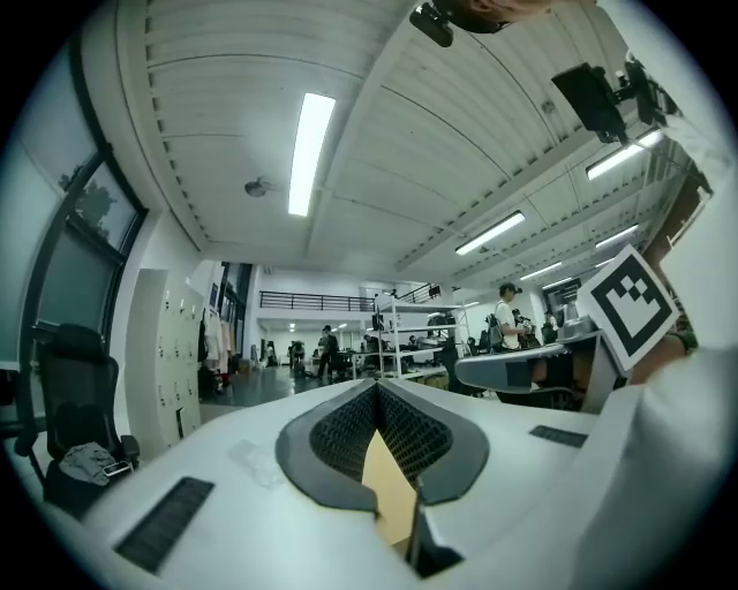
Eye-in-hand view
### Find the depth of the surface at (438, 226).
2.47 m.

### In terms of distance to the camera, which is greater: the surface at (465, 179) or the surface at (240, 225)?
The surface at (240, 225).

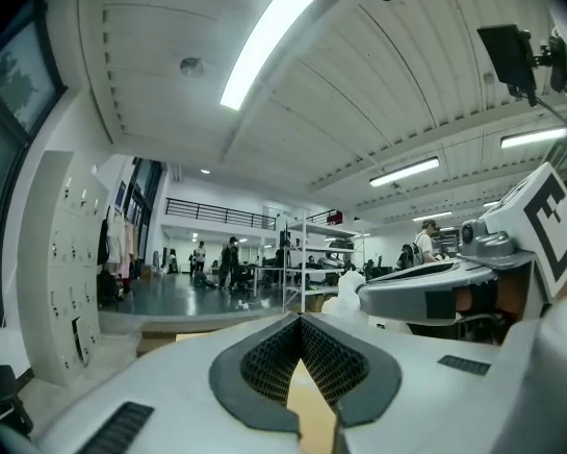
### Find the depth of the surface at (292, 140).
2.13 m.

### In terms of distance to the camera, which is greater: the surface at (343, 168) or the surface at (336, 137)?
The surface at (343, 168).

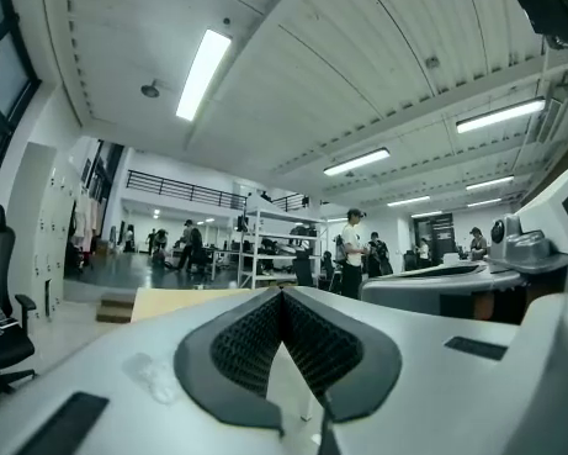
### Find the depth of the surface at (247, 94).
1.78 m.

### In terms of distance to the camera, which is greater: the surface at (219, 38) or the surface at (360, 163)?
The surface at (360, 163).

